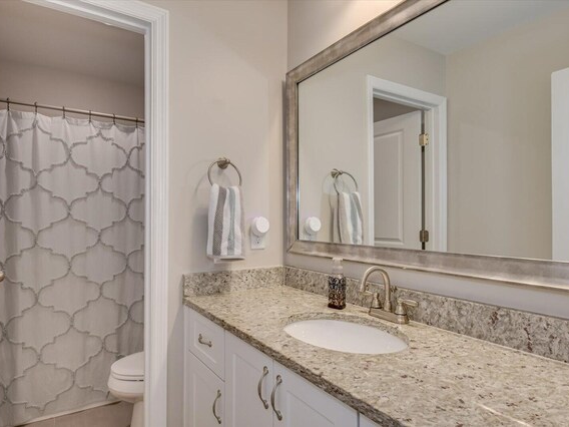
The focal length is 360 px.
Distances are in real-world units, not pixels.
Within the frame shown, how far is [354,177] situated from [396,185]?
0.74 ft

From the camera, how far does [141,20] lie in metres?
1.50

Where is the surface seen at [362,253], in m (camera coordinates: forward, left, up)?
(1.44, -0.31, -0.16)

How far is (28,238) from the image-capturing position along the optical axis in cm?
219

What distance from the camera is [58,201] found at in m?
2.28

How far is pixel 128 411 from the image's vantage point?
234cm

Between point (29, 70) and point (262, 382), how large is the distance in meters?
2.82

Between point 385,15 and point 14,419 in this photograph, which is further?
point 14,419

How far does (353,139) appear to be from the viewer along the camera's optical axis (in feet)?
4.94

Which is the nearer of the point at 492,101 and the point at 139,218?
the point at 492,101

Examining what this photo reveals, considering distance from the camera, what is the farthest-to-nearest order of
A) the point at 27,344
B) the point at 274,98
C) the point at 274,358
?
the point at 27,344 → the point at 274,98 → the point at 274,358

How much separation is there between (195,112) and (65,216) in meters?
1.33

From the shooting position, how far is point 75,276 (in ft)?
7.64

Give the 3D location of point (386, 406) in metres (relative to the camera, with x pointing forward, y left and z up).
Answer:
(0.63, -0.18, -0.34)

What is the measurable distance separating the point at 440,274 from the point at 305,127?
0.95 m

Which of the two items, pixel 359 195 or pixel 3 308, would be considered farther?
pixel 3 308

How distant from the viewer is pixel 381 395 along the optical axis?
67 cm

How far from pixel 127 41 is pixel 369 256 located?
2052mm

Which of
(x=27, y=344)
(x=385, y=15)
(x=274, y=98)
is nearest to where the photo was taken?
(x=385, y=15)

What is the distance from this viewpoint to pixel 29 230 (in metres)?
2.19

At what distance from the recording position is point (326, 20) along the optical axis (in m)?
1.62

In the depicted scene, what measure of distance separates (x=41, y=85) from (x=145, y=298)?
205 centimetres

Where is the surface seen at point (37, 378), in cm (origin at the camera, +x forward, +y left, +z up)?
(222, 155, -104)
